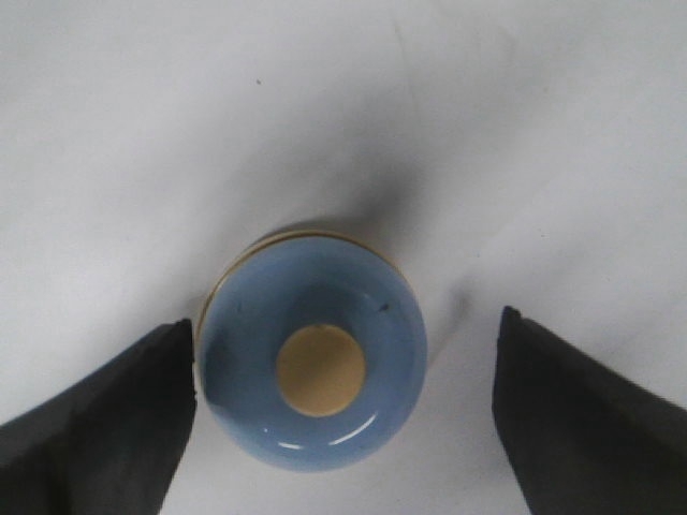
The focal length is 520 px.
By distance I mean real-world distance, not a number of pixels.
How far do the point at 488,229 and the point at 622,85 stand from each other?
60 millimetres

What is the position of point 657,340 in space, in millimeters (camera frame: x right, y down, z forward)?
(96, 33, 162)

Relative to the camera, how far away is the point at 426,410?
0.512ft

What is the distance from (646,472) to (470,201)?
3.91 inches

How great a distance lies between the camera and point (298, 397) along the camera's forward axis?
113mm

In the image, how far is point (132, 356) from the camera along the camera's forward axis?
94 mm

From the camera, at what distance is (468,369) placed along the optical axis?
0.157m

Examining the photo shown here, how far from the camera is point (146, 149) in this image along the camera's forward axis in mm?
149

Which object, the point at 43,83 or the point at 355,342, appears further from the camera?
the point at 43,83

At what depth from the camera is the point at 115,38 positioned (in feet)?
0.485

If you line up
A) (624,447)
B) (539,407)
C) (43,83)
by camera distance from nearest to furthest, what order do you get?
(624,447) < (539,407) < (43,83)

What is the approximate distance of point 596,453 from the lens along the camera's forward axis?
77 millimetres

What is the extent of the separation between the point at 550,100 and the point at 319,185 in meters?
0.074

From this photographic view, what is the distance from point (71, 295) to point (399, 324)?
94 millimetres

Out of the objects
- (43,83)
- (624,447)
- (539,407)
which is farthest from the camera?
(43,83)

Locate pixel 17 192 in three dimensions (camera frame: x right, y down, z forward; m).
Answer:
(-0.090, -0.011, 0.147)

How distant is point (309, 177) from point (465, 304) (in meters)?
0.059

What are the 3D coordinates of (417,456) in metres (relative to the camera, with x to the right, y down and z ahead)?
(0.021, 0.066, 0.156)

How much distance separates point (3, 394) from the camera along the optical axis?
149 millimetres

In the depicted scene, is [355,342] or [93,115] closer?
[355,342]

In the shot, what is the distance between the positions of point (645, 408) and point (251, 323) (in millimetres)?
76

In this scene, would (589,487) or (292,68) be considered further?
(292,68)

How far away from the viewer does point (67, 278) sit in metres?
0.149
